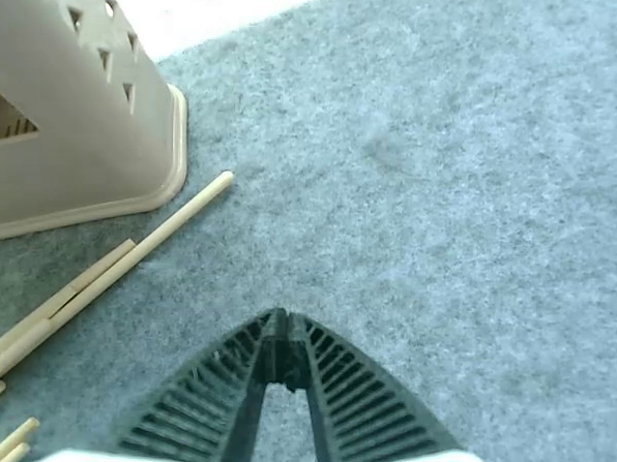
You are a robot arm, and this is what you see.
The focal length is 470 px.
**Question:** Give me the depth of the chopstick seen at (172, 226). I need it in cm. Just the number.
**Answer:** 19.8

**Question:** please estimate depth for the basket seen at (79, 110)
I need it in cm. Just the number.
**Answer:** 15.7

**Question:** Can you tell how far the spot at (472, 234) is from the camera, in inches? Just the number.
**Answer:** 7.0

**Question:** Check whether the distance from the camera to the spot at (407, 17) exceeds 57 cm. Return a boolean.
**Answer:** false

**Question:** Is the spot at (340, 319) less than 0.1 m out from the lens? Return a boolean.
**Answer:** false

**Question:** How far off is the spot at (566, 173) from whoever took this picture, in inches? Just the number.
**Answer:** 7.2

